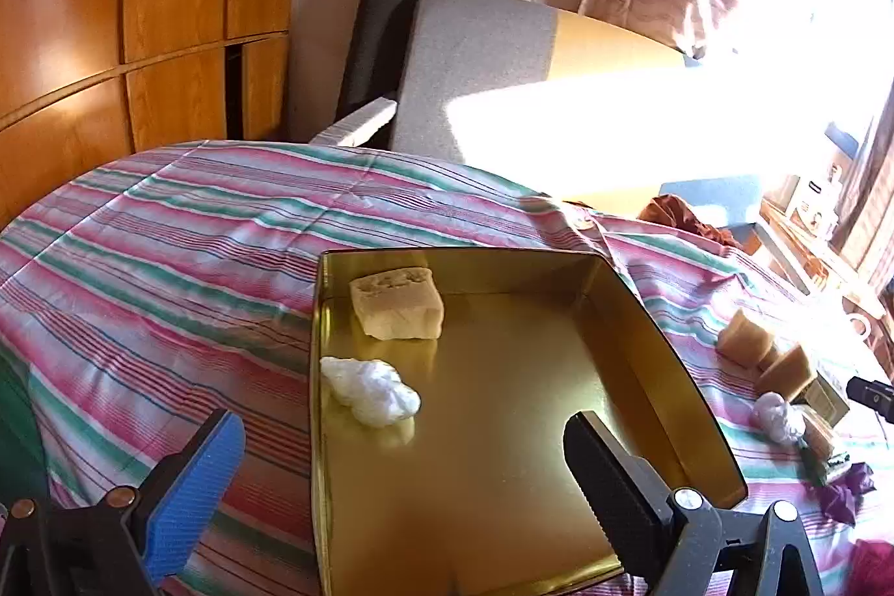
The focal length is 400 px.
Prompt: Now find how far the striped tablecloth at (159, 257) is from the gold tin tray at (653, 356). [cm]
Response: 50.1

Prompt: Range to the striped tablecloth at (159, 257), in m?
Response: 0.381

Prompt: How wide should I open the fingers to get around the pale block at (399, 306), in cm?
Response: 7.2

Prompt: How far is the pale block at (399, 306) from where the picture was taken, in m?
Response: 0.310

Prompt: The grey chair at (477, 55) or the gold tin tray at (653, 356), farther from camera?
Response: grey chair

